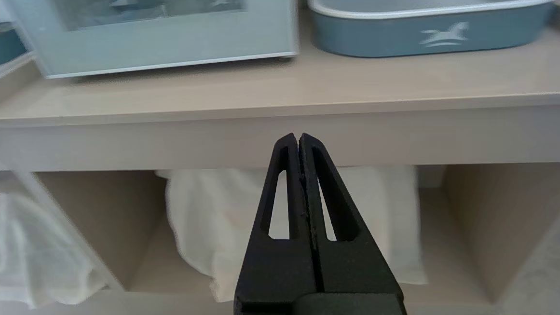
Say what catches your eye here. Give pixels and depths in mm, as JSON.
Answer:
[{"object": "mini fridge", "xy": [155, 49], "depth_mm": 437}]

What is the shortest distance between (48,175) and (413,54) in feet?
2.01

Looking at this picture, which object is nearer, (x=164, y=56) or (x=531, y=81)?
(x=531, y=81)

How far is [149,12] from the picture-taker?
0.41 metres

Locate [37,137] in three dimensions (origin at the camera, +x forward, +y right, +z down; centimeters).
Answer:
(42.9, -34.1, -2.9)

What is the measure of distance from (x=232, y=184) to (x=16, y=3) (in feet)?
1.35

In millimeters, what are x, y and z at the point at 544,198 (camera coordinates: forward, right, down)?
(521, 434, 68)

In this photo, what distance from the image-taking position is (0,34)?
0.57 meters

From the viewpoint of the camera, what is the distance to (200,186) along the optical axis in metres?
0.61

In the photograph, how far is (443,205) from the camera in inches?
33.21

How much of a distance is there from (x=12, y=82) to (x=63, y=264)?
0.49 metres

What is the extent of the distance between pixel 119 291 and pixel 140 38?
59.9cm

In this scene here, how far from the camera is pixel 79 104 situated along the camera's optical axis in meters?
0.42

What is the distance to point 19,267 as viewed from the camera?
74.4 centimetres

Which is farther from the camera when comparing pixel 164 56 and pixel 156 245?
pixel 156 245

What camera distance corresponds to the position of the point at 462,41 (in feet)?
1.41

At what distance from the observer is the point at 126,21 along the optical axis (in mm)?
414

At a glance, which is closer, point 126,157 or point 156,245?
point 126,157
